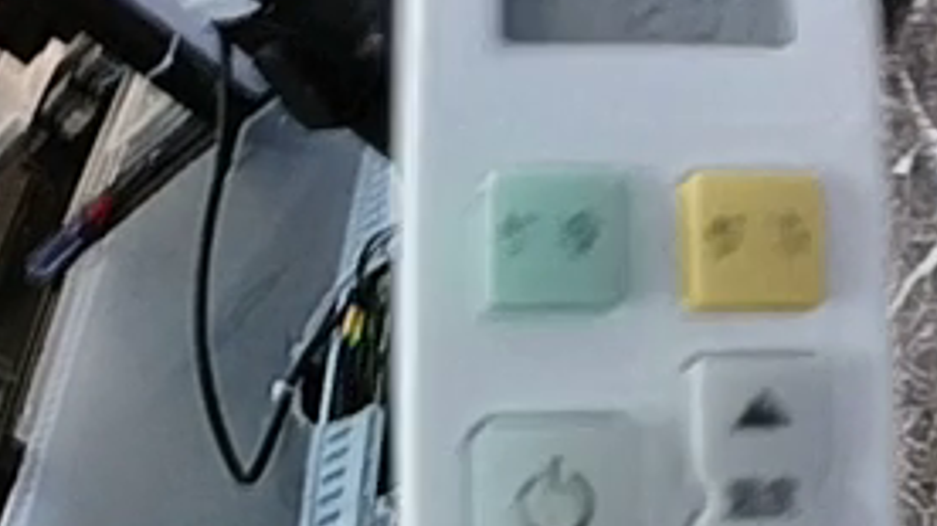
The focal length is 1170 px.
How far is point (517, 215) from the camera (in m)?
0.079
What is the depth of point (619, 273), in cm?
7.9
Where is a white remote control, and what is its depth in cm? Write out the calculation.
Position in the image: (636, 25)
Edges: (395, 400), (887, 400)
Span in pixels = 887 - 395 = 492 px
Real span: about 3.4 cm
Distance from the camera = focal length * real span / span in pixels = 1170 * 3.4 / 492 = 8.1 cm
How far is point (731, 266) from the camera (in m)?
0.080
